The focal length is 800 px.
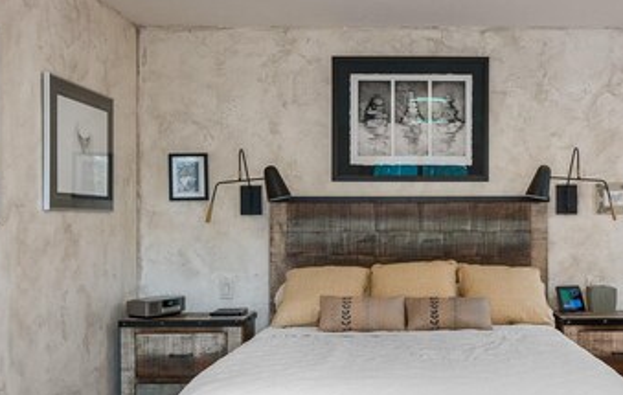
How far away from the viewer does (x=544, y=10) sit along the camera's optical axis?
4.58 meters

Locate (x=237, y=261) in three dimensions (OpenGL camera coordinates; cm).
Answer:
(-45, -41, -513)

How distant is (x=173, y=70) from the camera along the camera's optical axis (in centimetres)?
522

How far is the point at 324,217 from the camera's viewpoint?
4.95 meters

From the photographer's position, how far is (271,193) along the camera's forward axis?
15.8ft

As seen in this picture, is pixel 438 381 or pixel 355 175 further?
pixel 355 175

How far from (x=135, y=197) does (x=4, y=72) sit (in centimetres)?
163

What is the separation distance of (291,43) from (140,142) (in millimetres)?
1125

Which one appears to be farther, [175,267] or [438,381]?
[175,267]

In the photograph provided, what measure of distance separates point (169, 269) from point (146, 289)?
0.20 metres

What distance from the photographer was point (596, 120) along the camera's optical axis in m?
4.91

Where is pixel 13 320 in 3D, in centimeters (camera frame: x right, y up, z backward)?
(-128, -54, -366)

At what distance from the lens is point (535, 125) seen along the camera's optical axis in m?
4.95

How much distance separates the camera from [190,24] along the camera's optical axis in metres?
5.18

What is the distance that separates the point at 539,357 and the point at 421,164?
2143 millimetres

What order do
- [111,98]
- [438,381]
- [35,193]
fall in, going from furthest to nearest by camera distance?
[111,98] > [35,193] > [438,381]

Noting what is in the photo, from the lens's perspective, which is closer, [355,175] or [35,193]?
[35,193]

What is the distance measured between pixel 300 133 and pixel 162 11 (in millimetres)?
1055

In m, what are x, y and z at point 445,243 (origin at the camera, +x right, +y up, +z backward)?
(0.82, -0.28, -4.83)

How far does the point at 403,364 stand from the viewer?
2.96 metres

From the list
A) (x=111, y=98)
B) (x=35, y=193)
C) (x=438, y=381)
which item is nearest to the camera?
(x=438, y=381)

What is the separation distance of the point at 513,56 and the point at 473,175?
79 centimetres

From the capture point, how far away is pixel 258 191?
5075 millimetres
